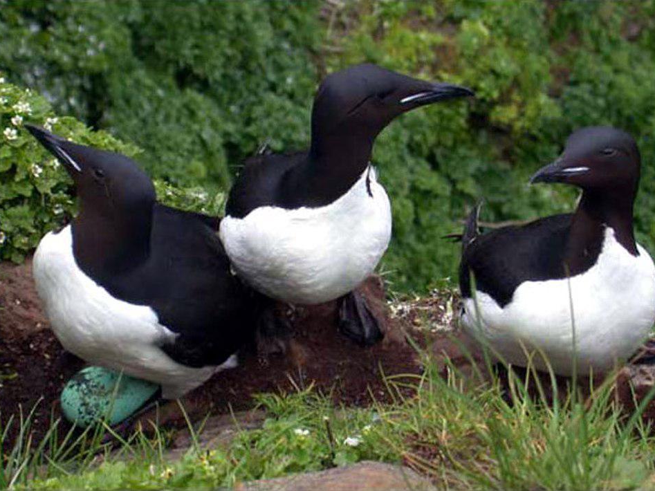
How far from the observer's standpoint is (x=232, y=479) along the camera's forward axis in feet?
13.7

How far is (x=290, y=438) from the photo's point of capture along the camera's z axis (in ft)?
14.7

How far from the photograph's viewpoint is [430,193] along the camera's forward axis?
8.83 meters

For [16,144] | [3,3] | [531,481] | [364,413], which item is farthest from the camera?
[3,3]

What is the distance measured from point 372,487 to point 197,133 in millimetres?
4594

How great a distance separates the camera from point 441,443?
14.0 ft

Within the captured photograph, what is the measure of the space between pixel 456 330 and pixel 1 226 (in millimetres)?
1990

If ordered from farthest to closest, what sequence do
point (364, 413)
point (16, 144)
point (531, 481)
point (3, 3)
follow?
1. point (3, 3)
2. point (16, 144)
3. point (364, 413)
4. point (531, 481)

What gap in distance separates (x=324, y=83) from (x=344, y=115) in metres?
0.14

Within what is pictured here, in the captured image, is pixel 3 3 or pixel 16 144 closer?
pixel 16 144

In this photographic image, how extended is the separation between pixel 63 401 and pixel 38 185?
969mm

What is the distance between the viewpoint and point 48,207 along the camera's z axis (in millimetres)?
5922

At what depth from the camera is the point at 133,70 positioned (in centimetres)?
842

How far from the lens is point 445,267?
8490 millimetres

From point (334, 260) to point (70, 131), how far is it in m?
1.47

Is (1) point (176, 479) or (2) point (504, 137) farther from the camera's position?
(2) point (504, 137)

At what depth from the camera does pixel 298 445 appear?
14.5 ft

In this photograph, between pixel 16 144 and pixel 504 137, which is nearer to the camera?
pixel 16 144

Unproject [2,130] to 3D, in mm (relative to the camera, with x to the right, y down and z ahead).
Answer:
(-1339, -474, 5825)

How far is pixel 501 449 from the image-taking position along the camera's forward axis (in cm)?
393

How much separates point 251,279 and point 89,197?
746 mm

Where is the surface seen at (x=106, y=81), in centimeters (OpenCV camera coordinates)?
(-129, -95, 822)

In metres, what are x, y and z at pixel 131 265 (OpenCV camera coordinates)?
(-0.70, 0.07, 5.06)
